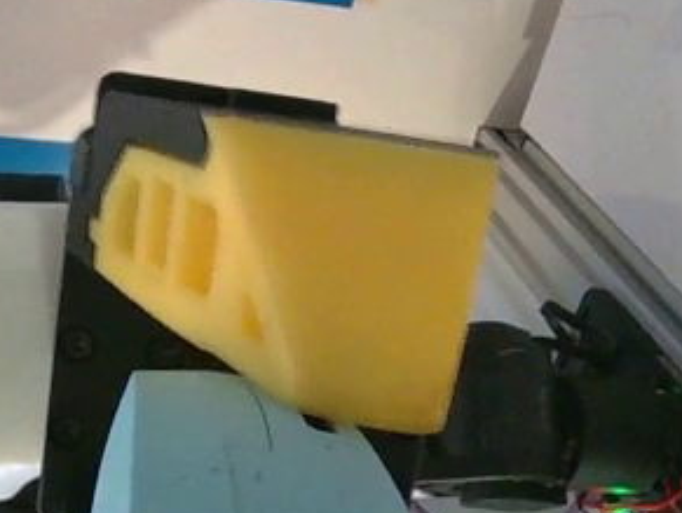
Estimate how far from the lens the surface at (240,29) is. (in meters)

0.66

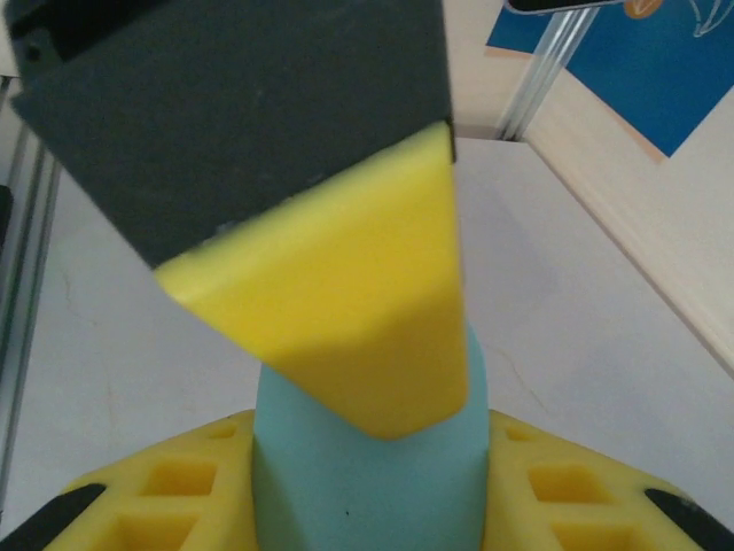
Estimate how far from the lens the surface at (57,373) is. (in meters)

0.33

